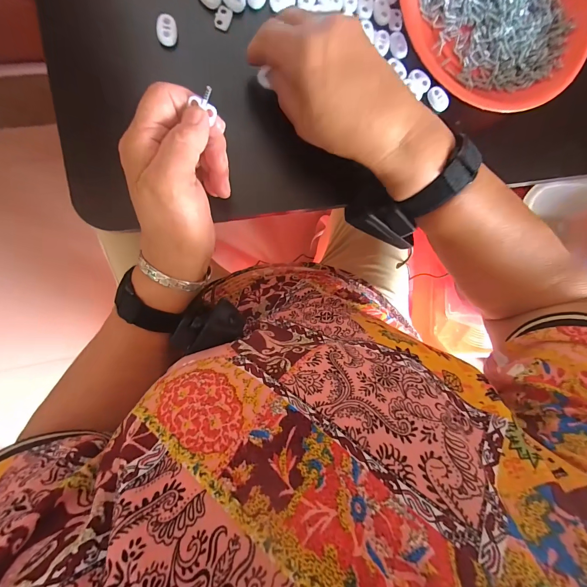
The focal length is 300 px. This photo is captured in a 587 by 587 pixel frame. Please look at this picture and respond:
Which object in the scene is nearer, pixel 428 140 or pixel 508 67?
pixel 428 140

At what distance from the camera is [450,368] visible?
0.210 meters

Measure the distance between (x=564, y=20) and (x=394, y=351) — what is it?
1.198 feet

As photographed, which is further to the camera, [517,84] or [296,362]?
[517,84]

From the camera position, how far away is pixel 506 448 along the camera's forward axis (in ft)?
0.536

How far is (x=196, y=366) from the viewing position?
7.99 inches

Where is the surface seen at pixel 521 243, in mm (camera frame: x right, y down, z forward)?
(179, -39, 235)

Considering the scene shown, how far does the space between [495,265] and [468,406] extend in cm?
12.3

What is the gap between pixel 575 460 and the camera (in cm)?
16.2

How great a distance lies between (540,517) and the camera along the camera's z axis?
0.139 metres

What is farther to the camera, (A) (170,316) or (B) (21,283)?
(B) (21,283)

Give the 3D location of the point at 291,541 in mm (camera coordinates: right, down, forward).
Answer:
(-1, 111, 135)

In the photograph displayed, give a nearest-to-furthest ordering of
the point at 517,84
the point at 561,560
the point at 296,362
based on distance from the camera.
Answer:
the point at 561,560 → the point at 296,362 → the point at 517,84

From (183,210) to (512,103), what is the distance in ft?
1.022

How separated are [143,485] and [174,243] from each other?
136 millimetres

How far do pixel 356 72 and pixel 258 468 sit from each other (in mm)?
241

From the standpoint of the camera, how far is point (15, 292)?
104.1 cm

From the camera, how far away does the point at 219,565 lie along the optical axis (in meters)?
0.128

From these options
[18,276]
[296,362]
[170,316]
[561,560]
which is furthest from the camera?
[18,276]

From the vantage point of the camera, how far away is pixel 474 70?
11.39 inches

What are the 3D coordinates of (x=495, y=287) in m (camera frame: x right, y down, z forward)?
(0.174, -0.005, 0.259)

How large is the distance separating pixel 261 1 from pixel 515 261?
0.305m

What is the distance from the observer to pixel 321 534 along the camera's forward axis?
0.133 m
